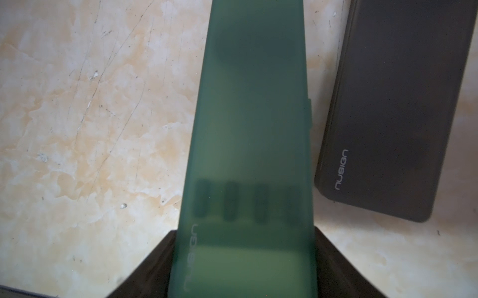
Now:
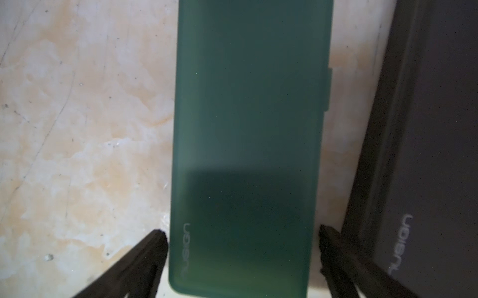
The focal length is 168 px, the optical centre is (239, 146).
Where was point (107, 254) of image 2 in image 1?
[163, 201]
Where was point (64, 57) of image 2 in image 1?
[138, 74]
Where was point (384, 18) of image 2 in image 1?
[341, 36]
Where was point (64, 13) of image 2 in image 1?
[139, 47]
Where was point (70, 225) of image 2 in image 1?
[138, 182]
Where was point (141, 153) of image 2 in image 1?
[186, 131]
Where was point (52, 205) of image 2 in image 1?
[127, 169]
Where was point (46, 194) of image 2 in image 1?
[123, 162]
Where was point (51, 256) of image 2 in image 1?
[125, 205]
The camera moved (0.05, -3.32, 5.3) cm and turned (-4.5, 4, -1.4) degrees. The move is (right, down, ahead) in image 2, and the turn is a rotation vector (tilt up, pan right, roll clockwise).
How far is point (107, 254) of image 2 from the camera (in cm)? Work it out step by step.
In image 1: (163, 201)
Lens distortion: small, but non-square pixels can throw off triangulation
Depth by eye ≈ 11.6 cm
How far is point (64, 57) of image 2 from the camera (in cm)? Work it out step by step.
In image 1: (138, 74)
Lens distortion: small, but non-square pixels can throw off triangulation
Depth by eye ≈ 11.6 cm
